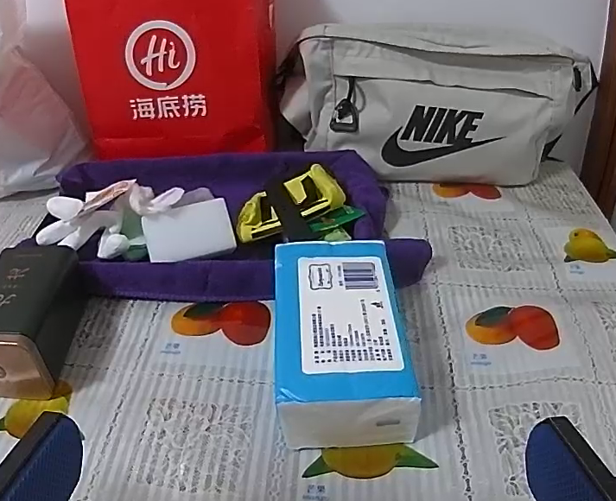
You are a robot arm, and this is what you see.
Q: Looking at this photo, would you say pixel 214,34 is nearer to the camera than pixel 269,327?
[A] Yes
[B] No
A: [B]
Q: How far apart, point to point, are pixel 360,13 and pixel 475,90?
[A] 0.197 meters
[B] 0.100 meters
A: [A]
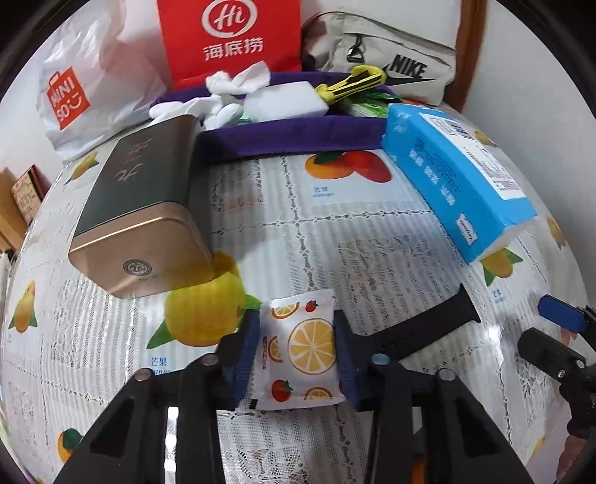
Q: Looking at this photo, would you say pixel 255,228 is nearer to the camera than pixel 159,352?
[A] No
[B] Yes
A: [A]
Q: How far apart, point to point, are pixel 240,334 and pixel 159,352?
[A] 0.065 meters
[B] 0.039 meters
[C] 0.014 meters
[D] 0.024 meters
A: [A]
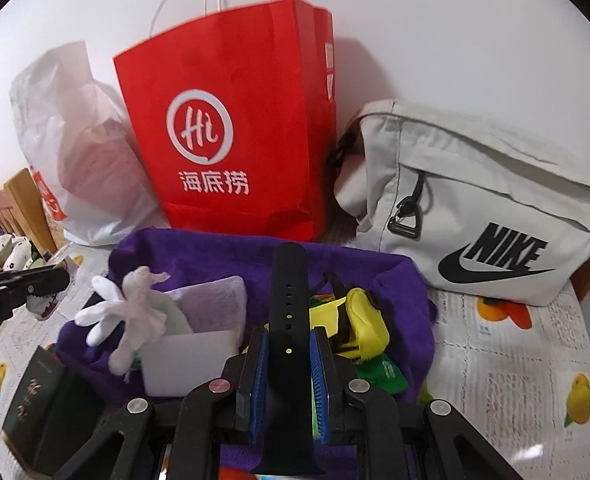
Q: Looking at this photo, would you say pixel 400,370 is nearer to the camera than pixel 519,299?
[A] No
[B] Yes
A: [B]
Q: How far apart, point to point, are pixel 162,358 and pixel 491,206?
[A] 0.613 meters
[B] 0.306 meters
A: [B]
